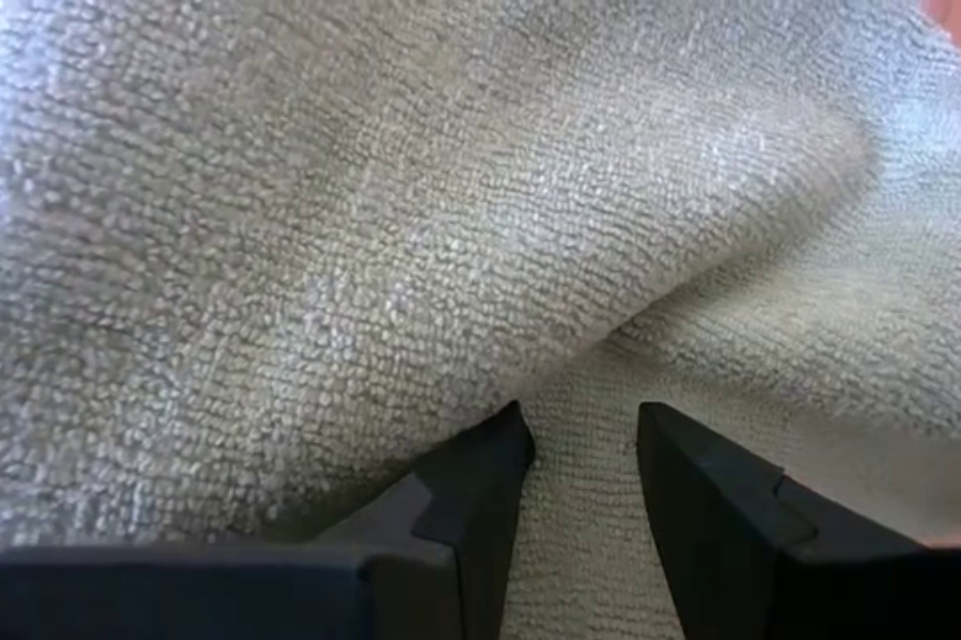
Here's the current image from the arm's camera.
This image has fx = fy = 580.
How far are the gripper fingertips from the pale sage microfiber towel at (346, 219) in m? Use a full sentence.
The Euclidean distance from the gripper fingertips to the pale sage microfiber towel is 0.056 m.
